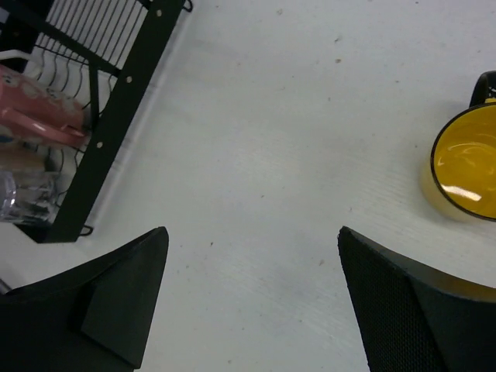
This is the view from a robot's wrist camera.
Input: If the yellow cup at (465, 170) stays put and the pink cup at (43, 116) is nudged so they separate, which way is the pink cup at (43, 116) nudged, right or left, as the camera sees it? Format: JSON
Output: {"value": "left"}
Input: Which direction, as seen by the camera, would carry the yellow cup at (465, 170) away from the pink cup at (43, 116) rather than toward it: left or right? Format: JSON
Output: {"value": "right"}
